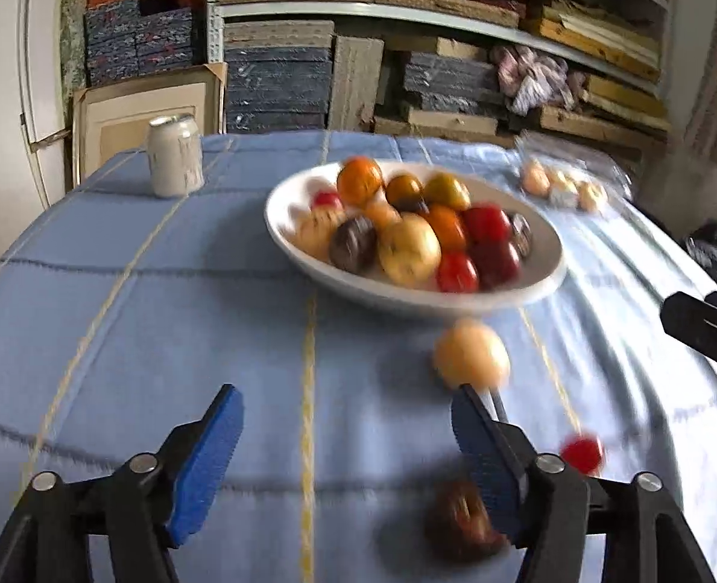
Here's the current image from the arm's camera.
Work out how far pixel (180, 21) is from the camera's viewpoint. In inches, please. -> 39.6in
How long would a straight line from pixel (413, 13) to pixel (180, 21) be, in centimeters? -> 86.2cm
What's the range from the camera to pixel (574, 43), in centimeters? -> 98.8cm
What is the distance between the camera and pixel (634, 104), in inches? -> 43.1in
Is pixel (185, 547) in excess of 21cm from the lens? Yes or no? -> No
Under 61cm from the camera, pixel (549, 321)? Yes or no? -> Yes
